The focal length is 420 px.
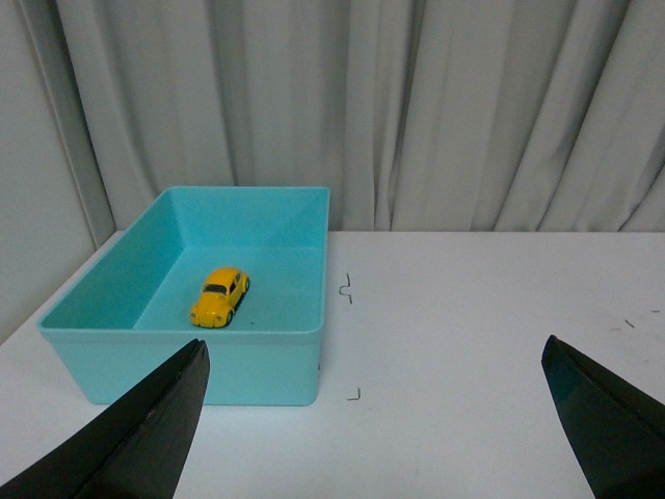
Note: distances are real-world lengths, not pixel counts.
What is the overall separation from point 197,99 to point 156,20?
0.331 feet

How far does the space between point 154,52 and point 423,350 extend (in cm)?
49.9

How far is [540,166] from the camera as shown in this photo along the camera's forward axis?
0.608 m

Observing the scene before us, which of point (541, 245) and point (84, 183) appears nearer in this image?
point (84, 183)

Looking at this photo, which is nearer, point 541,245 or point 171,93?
point 171,93

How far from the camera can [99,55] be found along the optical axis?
0.515 meters

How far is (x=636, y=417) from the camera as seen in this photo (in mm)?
74

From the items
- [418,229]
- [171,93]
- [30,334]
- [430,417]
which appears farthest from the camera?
[418,229]

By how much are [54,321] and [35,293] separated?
213mm

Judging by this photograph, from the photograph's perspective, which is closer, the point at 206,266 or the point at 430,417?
the point at 430,417

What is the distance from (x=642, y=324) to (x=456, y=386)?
10.68 inches

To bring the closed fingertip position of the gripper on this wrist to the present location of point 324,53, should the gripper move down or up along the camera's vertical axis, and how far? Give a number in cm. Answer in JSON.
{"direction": "up", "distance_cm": 28.0}

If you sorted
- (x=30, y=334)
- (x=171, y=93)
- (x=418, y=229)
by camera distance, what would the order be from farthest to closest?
(x=418, y=229), (x=171, y=93), (x=30, y=334)

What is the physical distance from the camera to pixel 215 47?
528 mm

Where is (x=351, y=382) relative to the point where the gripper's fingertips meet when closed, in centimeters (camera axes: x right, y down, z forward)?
(1.1, 10.7, 32.0)

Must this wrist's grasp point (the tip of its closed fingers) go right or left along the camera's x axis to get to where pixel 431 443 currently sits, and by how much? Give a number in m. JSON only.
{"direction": "right", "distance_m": 0.079}

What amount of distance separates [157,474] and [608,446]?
87mm

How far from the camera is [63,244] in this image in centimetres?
56.6

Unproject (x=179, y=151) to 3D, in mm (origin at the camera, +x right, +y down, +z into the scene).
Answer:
(-220, -150, 595)

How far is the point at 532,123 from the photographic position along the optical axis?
58.0 centimetres

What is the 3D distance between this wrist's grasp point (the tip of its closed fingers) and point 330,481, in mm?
283

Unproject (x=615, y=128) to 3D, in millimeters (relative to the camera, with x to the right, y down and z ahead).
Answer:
(387, -173, 560)

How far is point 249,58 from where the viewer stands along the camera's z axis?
1.731 feet

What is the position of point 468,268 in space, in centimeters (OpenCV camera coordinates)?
(20.2, 2.0, 61.5)

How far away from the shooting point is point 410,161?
1.949 ft

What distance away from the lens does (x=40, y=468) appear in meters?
0.060

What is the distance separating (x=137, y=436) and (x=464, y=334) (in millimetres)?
459
